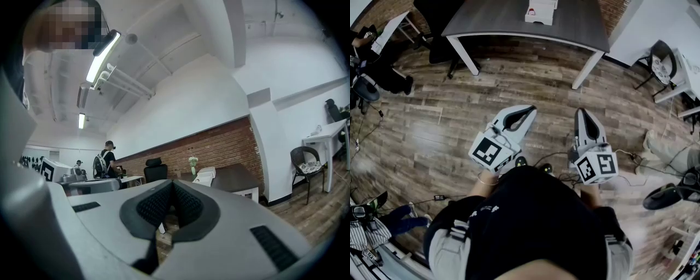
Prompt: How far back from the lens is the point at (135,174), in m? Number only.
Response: 2.5

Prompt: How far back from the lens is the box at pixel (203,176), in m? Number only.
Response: 0.9

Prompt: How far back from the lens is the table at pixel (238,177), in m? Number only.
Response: 0.7

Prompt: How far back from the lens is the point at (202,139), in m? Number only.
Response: 1.5

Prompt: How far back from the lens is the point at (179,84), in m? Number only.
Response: 1.7

